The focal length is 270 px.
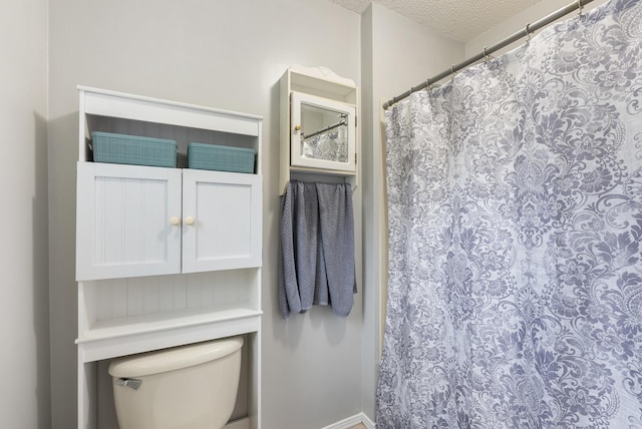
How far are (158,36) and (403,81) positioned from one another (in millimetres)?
1312

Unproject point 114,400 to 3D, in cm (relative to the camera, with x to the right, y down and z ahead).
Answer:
(-76, 68, 101)

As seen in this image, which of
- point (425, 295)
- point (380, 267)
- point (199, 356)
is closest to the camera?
point (199, 356)

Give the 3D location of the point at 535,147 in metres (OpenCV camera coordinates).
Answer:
(0.72, -0.22, 0.92)

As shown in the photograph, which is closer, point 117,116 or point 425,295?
point 117,116

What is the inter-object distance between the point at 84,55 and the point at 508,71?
5.38 ft

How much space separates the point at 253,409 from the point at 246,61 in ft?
5.45

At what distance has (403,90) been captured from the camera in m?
1.68

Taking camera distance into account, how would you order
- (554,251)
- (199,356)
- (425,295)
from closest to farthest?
(554,251), (199,356), (425,295)

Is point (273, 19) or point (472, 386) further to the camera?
point (273, 19)

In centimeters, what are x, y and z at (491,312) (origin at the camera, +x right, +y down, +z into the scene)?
(65, 37, 104)

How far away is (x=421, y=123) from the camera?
1.32 m

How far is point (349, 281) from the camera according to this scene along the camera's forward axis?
4.94ft

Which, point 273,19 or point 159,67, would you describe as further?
point 273,19

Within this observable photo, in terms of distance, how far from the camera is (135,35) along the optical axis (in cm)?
117

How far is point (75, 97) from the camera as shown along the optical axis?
1082 millimetres

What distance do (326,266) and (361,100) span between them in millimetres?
1021

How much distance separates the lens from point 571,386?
2.73 ft

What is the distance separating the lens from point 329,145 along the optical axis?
1.43 meters

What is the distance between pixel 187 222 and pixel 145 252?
0.57 ft

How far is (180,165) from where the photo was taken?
1.23 m

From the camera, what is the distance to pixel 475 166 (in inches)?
43.4

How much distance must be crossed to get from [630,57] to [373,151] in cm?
101
